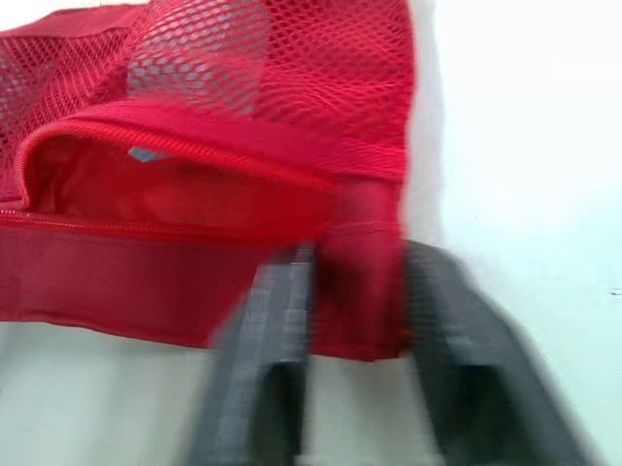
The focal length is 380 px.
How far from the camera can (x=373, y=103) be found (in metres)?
0.12

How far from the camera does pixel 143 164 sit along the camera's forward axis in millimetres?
126

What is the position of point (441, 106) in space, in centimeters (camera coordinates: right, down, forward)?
(4.4, -4.3, 13.0)

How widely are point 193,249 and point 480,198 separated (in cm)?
8.4

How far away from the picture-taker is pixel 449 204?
0.373 ft

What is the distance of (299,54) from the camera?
13.1cm

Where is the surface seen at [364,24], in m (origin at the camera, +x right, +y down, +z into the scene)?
(0.018, -0.073, 0.133)

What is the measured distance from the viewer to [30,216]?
0.12 meters

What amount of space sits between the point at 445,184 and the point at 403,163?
0.02 meters

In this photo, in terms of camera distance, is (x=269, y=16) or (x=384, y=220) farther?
(x=269, y=16)

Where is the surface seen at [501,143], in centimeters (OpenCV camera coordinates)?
(5.8, -2.7, 11.6)

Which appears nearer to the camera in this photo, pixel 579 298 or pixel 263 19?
pixel 579 298

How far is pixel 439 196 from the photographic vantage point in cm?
11.6

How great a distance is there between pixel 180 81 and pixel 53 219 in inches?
2.38

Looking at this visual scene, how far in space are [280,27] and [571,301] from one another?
0.406 feet

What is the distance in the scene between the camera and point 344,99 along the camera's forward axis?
11.9cm

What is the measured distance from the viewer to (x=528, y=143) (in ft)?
0.37

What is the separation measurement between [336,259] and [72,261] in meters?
0.08

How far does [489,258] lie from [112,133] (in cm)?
10.7

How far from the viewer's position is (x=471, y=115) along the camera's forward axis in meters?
0.12

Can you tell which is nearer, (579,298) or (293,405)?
(293,405)

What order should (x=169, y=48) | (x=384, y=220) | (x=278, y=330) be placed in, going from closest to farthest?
(x=278, y=330) → (x=384, y=220) → (x=169, y=48)

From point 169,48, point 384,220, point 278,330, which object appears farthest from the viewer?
point 169,48
